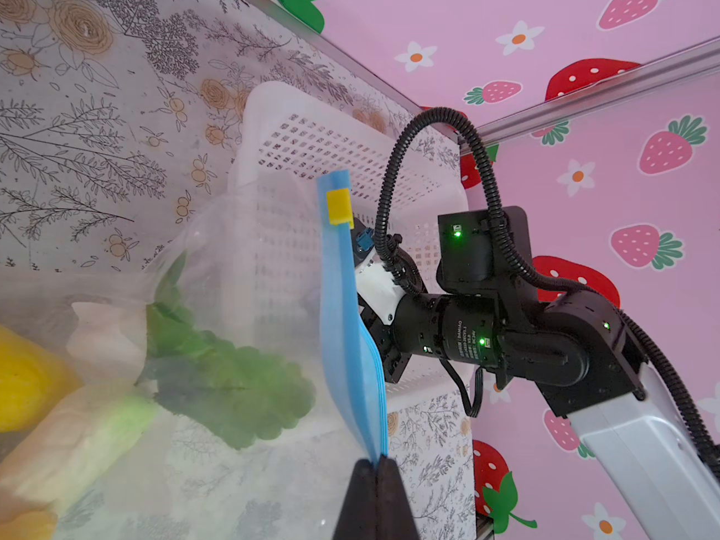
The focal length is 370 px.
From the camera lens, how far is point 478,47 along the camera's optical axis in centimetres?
54.1

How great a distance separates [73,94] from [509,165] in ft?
2.297

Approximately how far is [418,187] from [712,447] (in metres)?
0.383

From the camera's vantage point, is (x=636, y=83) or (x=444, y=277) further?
(x=636, y=83)

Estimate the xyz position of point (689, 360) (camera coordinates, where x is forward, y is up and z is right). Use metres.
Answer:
(0.535, -0.127, 0.497)

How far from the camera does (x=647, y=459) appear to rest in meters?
0.238

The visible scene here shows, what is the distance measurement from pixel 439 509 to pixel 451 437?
0.105m

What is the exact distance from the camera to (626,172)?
60.6cm

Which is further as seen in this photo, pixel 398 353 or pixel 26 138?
pixel 398 353

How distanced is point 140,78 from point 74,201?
0.383 feet

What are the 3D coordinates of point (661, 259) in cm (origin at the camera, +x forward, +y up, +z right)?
(56.6, 1.5, 48.0)

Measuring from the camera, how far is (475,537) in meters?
0.677

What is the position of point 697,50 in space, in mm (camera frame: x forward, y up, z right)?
(533, 310, 509)

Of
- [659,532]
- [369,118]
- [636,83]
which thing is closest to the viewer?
[659,532]

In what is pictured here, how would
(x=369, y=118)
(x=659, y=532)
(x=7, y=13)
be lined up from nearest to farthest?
(x=659, y=532), (x=7, y=13), (x=369, y=118)

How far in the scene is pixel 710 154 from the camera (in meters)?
0.533

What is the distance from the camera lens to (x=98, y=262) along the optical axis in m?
0.298

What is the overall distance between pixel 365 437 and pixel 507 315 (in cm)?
22.3

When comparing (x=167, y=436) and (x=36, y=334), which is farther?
(x=167, y=436)

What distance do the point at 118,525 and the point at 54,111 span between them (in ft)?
0.971

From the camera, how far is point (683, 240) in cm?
54.8

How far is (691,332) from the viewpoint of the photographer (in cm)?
53.5

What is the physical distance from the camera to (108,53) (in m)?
0.314
